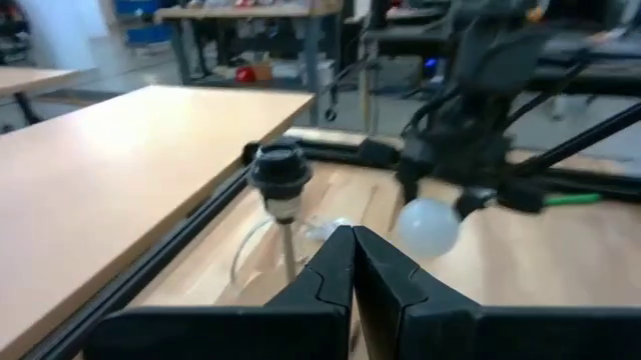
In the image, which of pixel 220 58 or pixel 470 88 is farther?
pixel 220 58

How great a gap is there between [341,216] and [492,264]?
0.767 ft

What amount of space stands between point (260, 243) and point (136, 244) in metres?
0.192

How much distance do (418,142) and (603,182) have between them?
47.0 cm

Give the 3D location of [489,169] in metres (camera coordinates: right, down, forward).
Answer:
(0.158, -0.013, 0.308)

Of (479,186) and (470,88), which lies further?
(479,186)

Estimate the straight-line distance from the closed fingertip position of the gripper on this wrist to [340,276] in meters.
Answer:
0.042

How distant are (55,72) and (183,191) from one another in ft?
4.280

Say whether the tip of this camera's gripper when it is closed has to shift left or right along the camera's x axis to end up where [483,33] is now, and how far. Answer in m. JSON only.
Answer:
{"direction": "right", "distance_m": 0.122}

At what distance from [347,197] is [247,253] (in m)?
0.208

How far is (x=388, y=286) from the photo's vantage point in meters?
0.066

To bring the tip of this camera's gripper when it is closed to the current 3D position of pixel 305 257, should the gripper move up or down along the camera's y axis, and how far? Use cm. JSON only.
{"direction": "down", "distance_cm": 8.7}

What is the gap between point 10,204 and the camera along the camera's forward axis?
598 millimetres

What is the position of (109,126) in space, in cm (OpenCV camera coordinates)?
(-62.6, -16.6, 94.2)

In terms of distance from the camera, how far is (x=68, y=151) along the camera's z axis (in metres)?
0.796

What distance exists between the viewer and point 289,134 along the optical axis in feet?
2.765

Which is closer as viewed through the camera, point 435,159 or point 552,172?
point 435,159

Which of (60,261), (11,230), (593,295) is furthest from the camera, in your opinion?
(11,230)

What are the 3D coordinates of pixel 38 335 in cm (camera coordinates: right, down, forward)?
(-32.7, 17.5, 36.9)

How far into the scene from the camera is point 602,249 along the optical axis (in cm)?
45.9

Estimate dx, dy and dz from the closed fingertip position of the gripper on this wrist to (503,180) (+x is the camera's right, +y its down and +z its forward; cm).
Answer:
(16.4, -2.2, 20.2)

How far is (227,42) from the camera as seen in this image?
3.110m

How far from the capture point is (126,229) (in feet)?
1.710

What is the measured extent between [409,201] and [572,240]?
309mm

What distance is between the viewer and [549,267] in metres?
0.433

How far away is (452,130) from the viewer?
0.312m

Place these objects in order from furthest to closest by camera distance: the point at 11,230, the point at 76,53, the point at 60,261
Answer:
the point at 76,53 → the point at 11,230 → the point at 60,261
